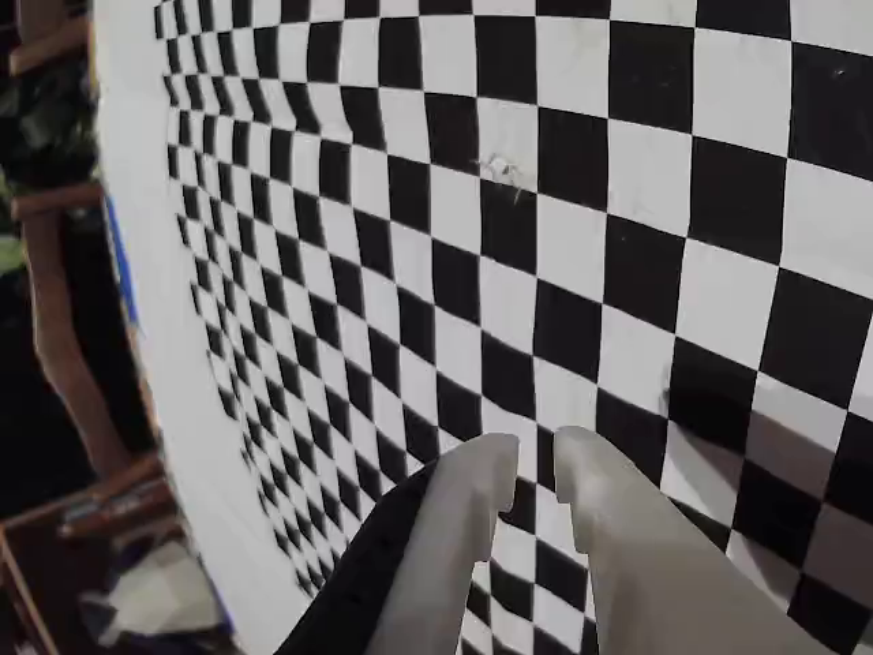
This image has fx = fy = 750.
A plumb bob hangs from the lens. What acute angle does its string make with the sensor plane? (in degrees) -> 32 degrees
